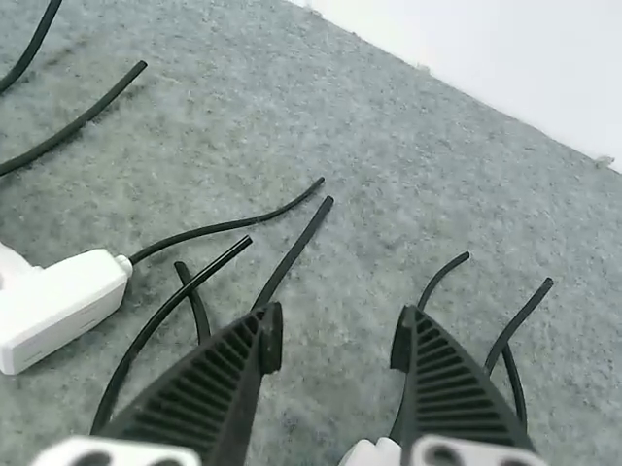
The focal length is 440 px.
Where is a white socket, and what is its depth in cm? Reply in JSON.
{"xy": [58, 301], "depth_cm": 15.9}
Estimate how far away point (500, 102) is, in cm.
42.4
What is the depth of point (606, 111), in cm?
39.9
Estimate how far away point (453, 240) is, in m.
0.294
